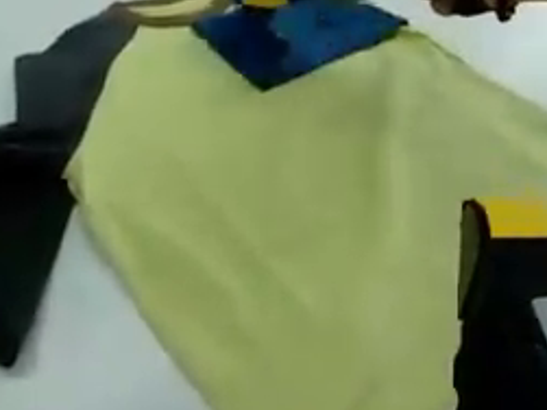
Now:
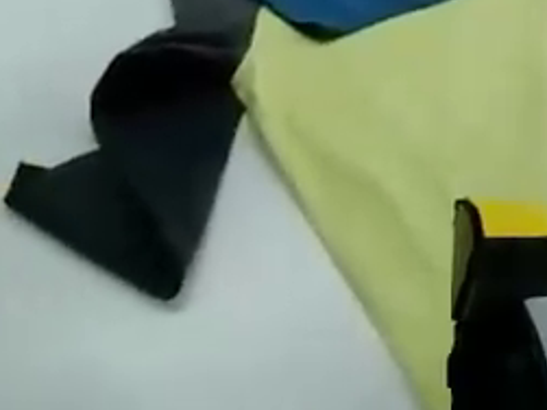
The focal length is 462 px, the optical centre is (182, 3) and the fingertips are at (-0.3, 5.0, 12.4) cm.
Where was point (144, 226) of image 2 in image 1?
out of view
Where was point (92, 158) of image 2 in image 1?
out of view
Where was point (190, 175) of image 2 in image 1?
[24, 264]
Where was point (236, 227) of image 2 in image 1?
[67, 308]
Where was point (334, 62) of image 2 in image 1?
[166, 152]
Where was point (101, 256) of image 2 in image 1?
out of view
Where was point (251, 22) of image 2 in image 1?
[86, 117]
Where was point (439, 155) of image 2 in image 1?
[264, 237]
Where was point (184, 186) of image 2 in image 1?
[18, 273]
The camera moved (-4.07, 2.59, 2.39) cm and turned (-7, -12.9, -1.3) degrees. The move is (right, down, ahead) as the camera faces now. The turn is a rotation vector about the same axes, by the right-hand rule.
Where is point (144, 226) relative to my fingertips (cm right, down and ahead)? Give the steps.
Match in image 1: out of view, so can't triangulate
Estimated depth: about 19.2 cm
Right of the camera: about -1.7 cm
Down from the camera: about 10.1 cm
From the fingertips = (right, down, depth) - fingertips = (-1.7, 10.1, 19.2) - (-0.3, 5.0, 12.4) = (-1.4, 5.1, 6.8) cm
Is that point where the fingertips would close? no
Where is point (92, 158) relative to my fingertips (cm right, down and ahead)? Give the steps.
Match in image 1: out of view, so can't triangulate
Estimated depth: about 22.8 cm
Right of the camera: about -4.7 cm
Down from the camera: about 8.1 cm
From the fingertips = (right, down, depth) - fingertips = (-4.7, 8.1, 22.8) - (-0.3, 5.0, 12.4) = (-4.4, 3.1, 10.4) cm
Is that point where the fingertips would close? no
